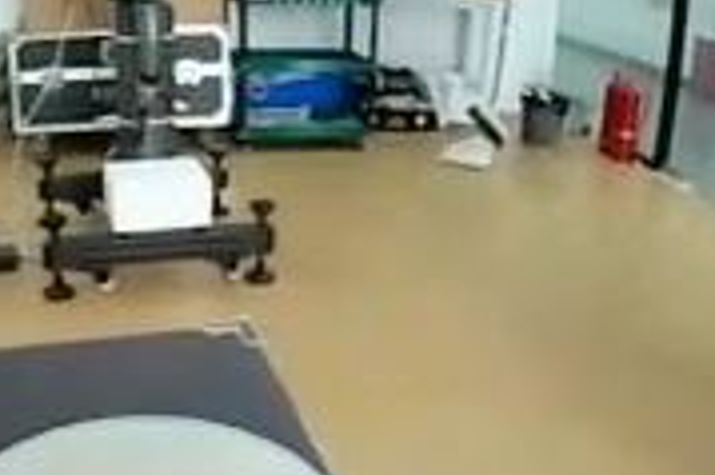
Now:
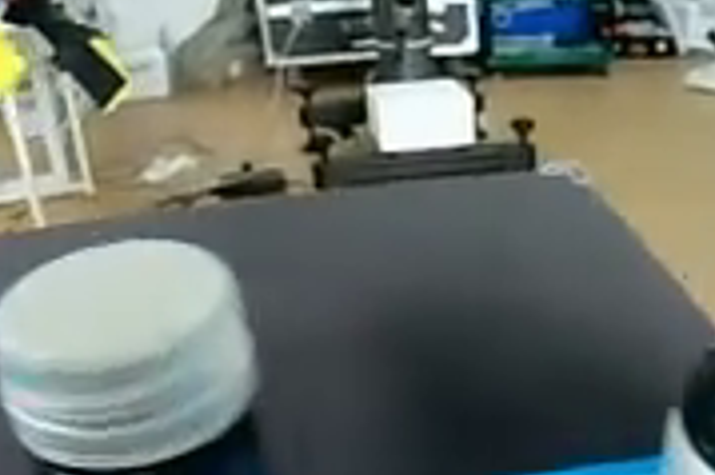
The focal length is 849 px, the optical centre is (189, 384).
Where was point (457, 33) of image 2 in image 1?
[209, 105]
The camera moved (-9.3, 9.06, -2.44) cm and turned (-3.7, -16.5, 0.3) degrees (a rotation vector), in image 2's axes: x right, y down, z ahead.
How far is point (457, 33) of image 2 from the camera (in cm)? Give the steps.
Match in image 1: (209, 105)
Lens distortion: too large to triangulate
Depth ≈ 331.4 cm
